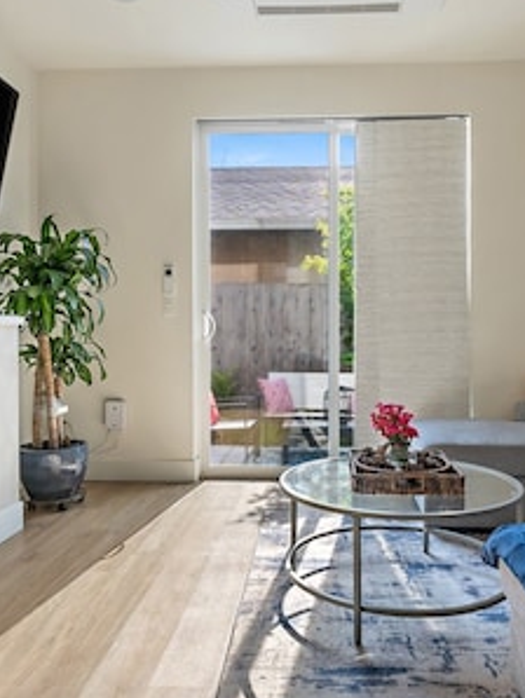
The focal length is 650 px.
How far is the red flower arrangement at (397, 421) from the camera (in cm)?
238.7
